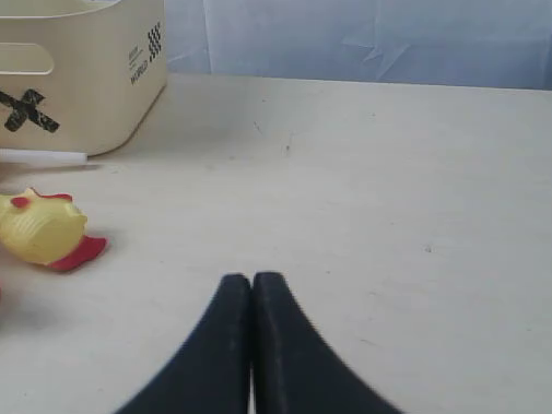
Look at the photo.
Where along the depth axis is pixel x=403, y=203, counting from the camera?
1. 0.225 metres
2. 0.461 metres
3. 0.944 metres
2
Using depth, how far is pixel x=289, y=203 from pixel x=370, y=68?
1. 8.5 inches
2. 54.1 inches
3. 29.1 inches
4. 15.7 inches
4
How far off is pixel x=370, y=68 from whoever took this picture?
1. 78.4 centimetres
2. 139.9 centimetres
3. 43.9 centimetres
1
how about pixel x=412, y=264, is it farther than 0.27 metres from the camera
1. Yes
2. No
1
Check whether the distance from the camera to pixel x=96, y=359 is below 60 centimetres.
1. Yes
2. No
1
